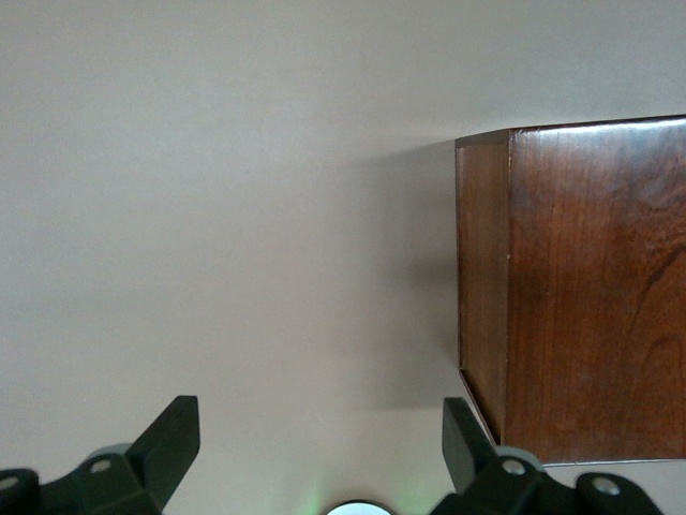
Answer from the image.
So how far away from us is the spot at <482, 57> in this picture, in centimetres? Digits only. 53.8
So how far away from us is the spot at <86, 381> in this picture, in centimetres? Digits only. 67.0
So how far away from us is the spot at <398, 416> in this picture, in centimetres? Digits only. 66.5
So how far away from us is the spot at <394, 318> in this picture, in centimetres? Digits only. 62.6
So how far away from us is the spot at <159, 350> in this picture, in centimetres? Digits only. 65.3
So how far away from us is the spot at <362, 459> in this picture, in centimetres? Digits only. 68.7
